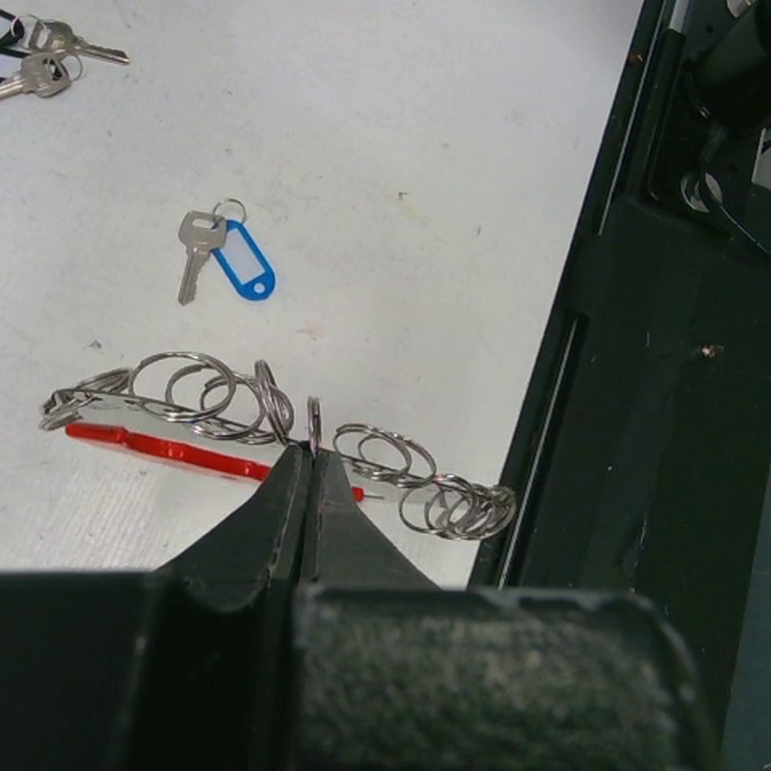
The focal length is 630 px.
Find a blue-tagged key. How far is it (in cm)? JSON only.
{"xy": [240, 257], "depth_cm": 33.8}
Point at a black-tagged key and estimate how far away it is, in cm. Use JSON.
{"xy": [5, 28], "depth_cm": 34.0}
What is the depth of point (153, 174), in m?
0.341
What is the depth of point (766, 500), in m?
0.365
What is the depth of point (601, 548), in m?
0.341
